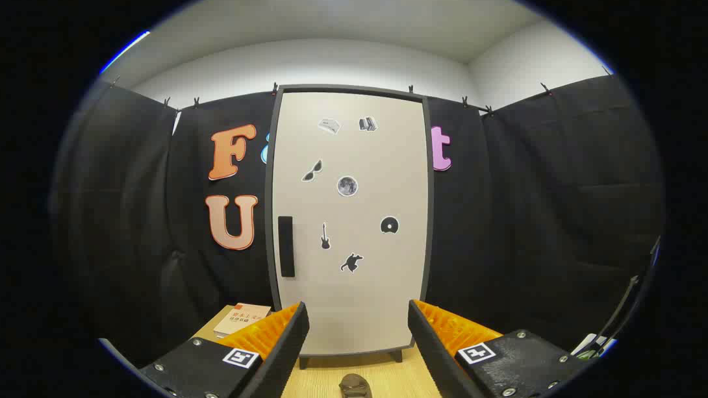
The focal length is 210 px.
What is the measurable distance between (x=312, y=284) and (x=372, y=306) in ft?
0.407

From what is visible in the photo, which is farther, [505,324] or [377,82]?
[377,82]

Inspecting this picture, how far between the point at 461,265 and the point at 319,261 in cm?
86.9

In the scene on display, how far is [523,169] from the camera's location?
0.829 m

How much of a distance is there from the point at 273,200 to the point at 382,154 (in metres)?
0.209

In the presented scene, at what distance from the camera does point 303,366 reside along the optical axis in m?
0.330

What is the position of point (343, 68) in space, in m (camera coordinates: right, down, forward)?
(-0.062, -0.939, 1.090)

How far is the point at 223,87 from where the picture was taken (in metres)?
1.006

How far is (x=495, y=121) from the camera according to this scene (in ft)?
3.193

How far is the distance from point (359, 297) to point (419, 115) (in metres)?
0.420

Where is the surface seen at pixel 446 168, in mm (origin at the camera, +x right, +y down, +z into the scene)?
(459, -182, 984)

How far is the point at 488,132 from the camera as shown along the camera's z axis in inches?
40.27

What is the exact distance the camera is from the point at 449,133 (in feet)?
3.295

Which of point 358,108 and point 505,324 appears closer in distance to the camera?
point 358,108

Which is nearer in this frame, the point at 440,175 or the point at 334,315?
the point at 334,315

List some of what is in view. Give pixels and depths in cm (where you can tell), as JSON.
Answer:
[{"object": "shoe cabinet", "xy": [349, 221], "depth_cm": 35.3}, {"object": "leaping animal", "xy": [352, 261], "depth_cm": 34.8}, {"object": "tall pale door", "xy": [381, 286], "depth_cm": 35.4}, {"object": "record", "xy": [389, 224], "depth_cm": 36.6}, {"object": "guitar", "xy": [325, 238], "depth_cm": 34.3}, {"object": "book", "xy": [240, 318]}]

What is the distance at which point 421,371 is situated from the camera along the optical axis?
302mm

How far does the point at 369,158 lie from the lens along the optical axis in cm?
36.8
